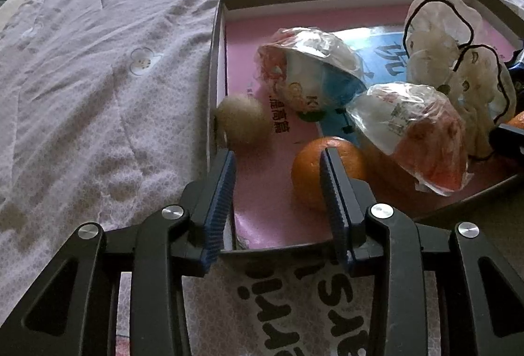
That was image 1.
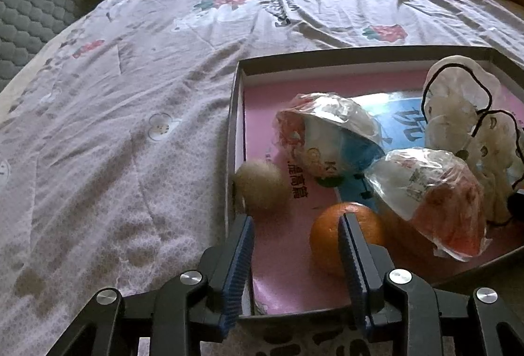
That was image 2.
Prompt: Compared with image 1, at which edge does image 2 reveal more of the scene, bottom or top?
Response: Top.

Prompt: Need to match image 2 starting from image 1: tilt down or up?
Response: Up.

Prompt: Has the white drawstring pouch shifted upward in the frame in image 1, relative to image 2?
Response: Yes.

